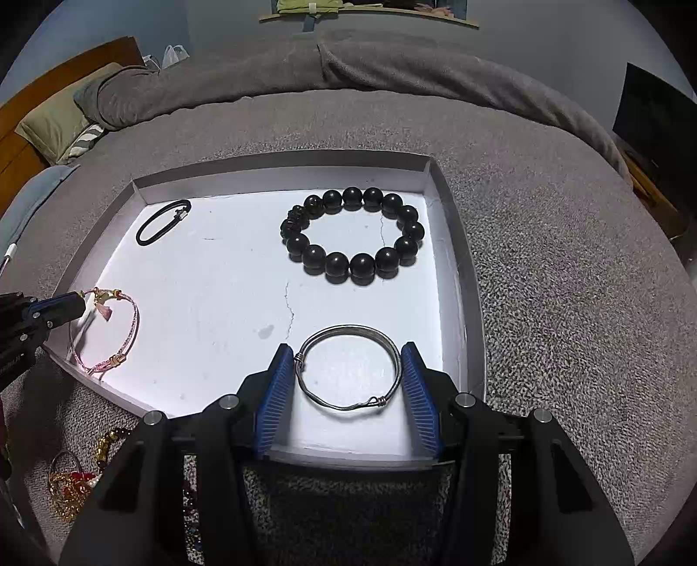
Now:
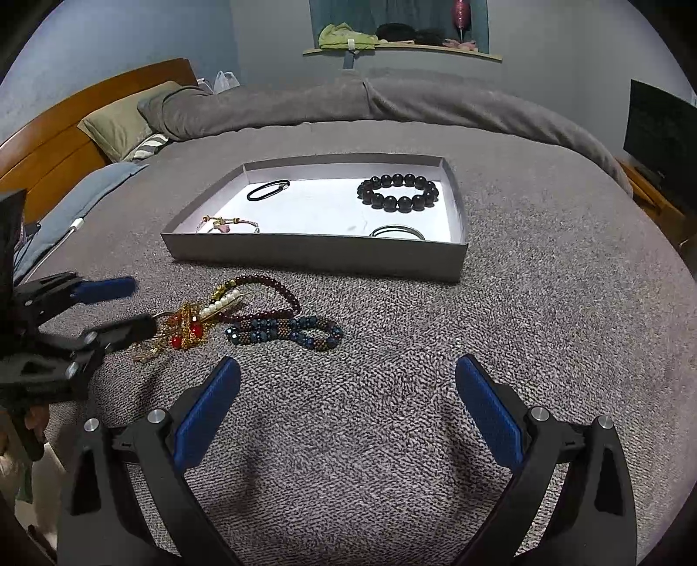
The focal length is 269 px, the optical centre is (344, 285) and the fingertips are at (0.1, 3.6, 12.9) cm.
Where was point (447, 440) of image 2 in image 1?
out of view
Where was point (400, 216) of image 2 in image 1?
[354, 296]
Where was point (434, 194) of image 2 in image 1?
[417, 239]
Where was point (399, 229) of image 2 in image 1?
[353, 331]
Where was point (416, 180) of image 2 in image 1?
[384, 200]
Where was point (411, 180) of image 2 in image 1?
[375, 200]
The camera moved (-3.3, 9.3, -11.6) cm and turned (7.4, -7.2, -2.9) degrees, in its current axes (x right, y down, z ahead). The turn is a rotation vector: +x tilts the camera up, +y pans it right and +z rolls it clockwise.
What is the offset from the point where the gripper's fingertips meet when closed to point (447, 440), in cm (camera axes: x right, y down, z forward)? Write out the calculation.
In image 1: out of view, so can't triangulate
Depth ≈ 11.7 cm
Right of the camera ≈ 5.4 cm
Down from the camera ≈ 8.2 cm
Offset = (right, down, depth) - fingertips = (5.4, 8.2, 11.7) - (0.1, 3.6, 12.9) = (5.3, 4.6, -1.2) cm
Between the fingers? no
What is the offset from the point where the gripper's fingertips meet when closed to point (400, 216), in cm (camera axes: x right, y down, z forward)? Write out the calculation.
In image 1: (354, 296)
Lens distortion: small
Without the rotation = (354, 296) rotated by (-7.4, 7.2, 2.9) degrees = (387, 333)
Parallax in y = 333 - 216 = 117 px
Pixels from centre = 333 - 285 = 48 px
Depth = (focal length × move down - pixels from centre × move ahead) / parallax = (269 × 9.3 - 48 × (-11.6)) / 117 = (2501.7 - (-556.8)) / 117 = 3058.5 / 117 = 26.1 cm
Right of the camera ≈ 5.6 cm
Down from the camera ≈ -7.0 cm
Offset = (right, down, depth) - fingertips = (5.6, -7.0, 26.1) - (0.1, 3.6, 12.9) = (5.5, -10.6, 13.2) cm
Between the fingers? no
